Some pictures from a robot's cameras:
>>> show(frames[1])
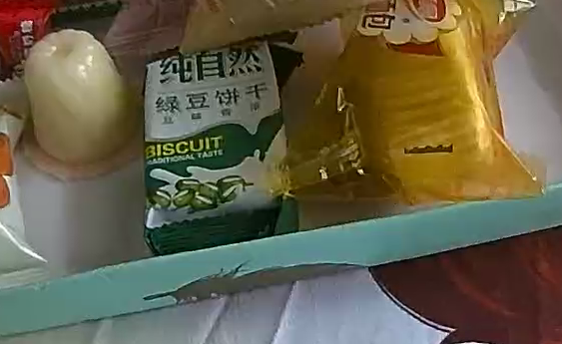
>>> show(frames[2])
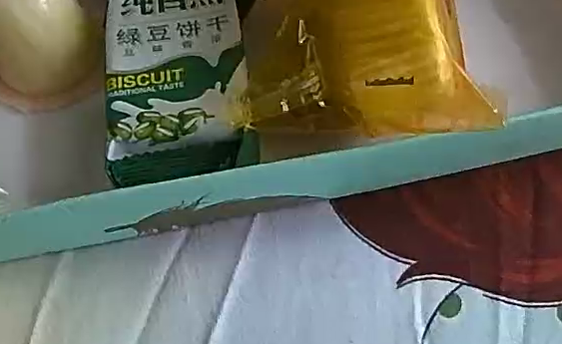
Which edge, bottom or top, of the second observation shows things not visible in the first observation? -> bottom
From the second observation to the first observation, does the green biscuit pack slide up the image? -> no
